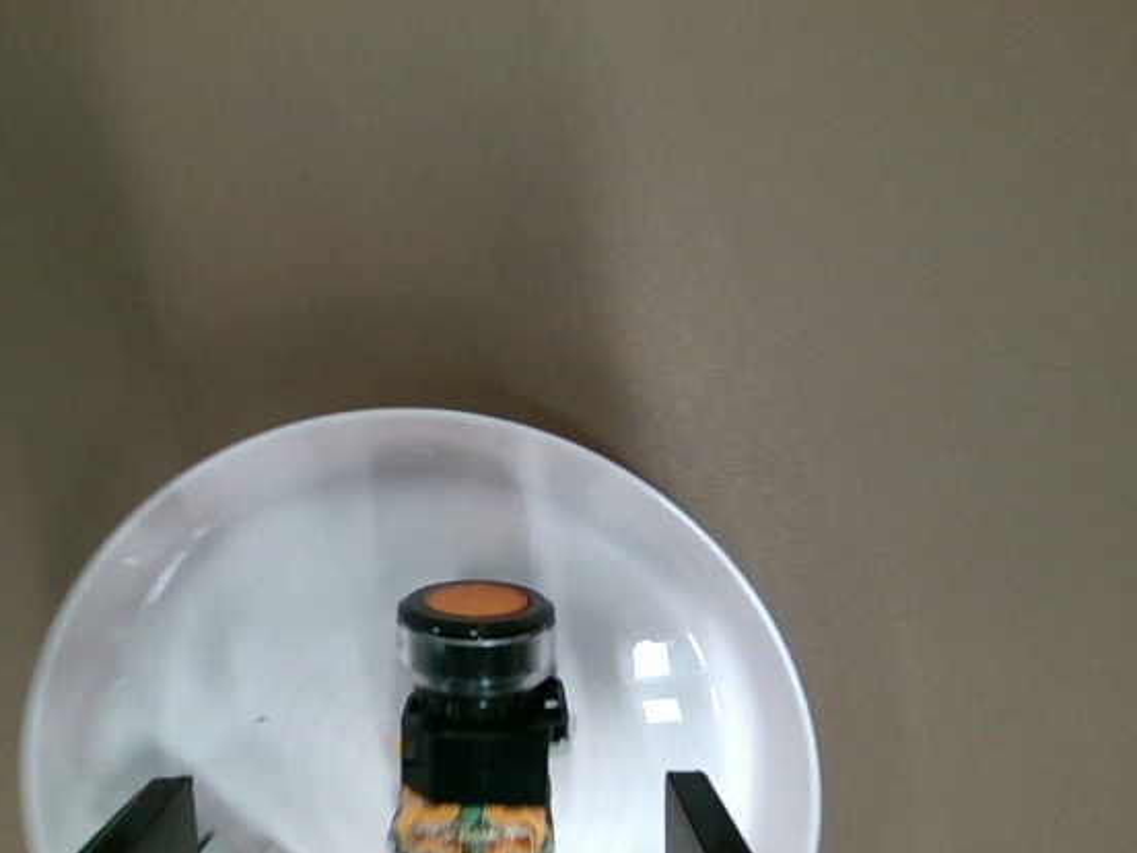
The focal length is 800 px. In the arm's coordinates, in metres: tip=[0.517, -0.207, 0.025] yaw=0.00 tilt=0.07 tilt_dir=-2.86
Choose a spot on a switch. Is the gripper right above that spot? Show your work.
Switch: at (474, 711)
Spot straight below the gripper: (432, 776)
Error right in the image ≈ 0.009 m
Error up in the image ≈ 0.014 m
Image right, in the arm's axes = (cos(yaw), sin(yaw)) = (cos(0.00), sin(0.00)) = (1.000, 0.000)
Image up, in the arm's axes = (-sin(yaw), cos(yaw)) = (0.000, 1.000)
Move = error right * image right + error up * image up = 0.009 * (1.000, 0.000) + 0.014 * (0.000, 1.000) = (0.009, 0.014) m
Goal = tip + move = (0.517, -0.207) + (0.009, 0.014) = (0.526, -0.193) m
Distance to move = sqrt(0.009^2 + 0.014^2) = 0.017 m
Lined up (within 0.02 m)? 0.017 < 0.02, so yes
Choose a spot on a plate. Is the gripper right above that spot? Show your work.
Plate: at (682, 598)
Spot straight below the gripper: (432, 776)
Error right in the image ≈ 0.056 m
Error up in the image ≈ 0.033 m
Image right, in the arm's axes = (cos(yaw), sin(yaw)) = (cos(0.00), sin(0.00)) = (1.000, 0.000)
Image up, in the arm's axes = (-sin(yaw), cos(yaw)) = (0.000, 1.000)
Move = error right * image right + error up * image up = 0.056 * (1.000, 0.000) + 0.033 * (0.000, 1.000) = (0.056, 0.033) m
Goal = tip + move = (0.517, -0.207) + (0.056, 0.033) = (0.573, -0.174) m
Distance to move = sqrt(0.056^2 + 0.033^2) = 0.065 m
Lined up (within 0.02 m)? 0.065 >= 0.02, so no
